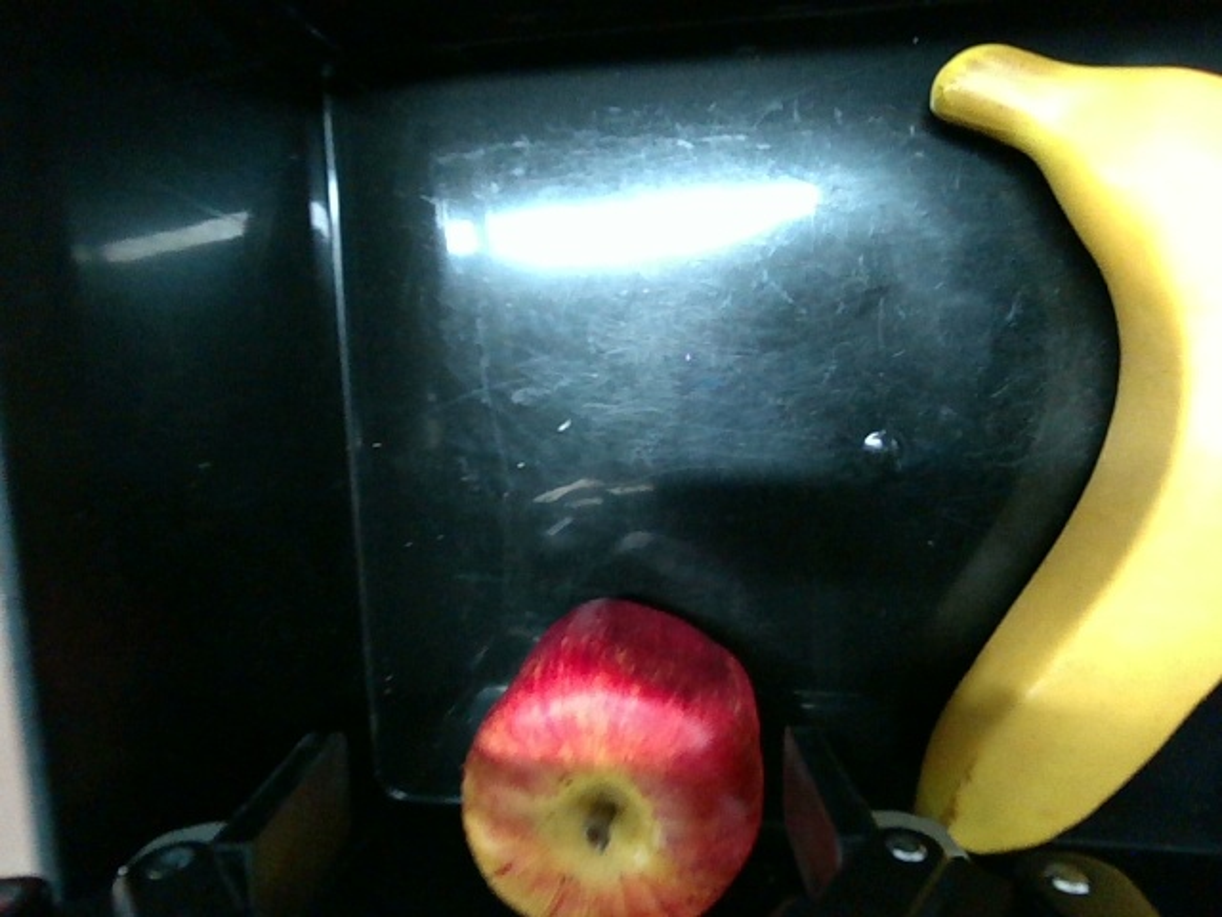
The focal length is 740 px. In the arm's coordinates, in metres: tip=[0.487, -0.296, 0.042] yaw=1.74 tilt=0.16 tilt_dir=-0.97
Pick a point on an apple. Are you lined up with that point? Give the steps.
Apple: pixel (613, 761)
Going straight down, the gripper lands at: (570, 746)
Gap right in the image ≈ 0.012 m
Gap up in the image ≈ 0.005 m (as if seen from straight overhead; perspective puts the point's pixel below the landing spot)
Image right, in the arm's axes = (cos(yaw), sin(yaw)) = (cos(1.74), sin(1.74)) = (-0.168, 0.986)
Image up, in the arm's axes = (-sin(yaw), cos(yaw)) = (-0.986, -0.168)
Move = gap right · image right + gap up · image up = 0.012 · (-0.168, 0.986) + 0.005 · (-0.986, -0.168) = (-0.007, 0.011) m
Target = tip + move = (0.487, -0.296) + (-0.007, 0.011) = (0.480, -0.285) m
Distance to move = √((-0.007)² + 0.011²) = 0.013 m
Lined up (within 0.02 m)? 0.013 < 0.02, so yes
